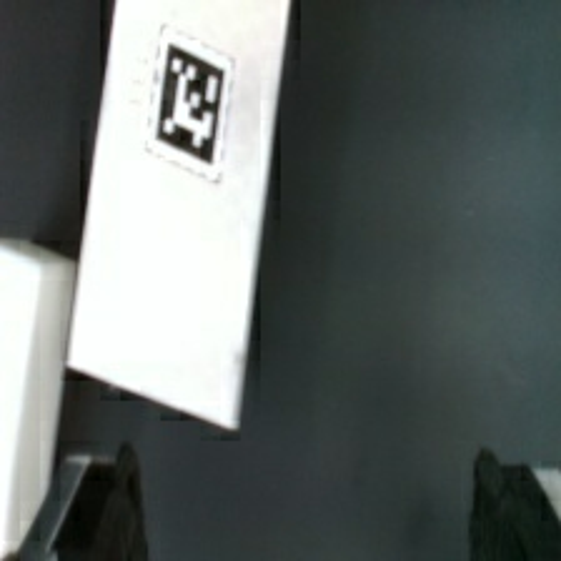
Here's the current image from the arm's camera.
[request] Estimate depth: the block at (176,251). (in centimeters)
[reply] Maybe 13.8 cm.
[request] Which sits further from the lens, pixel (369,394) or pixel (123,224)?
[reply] Pixel (369,394) is the more distant one.
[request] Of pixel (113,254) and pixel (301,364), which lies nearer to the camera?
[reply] Going with pixel (113,254).
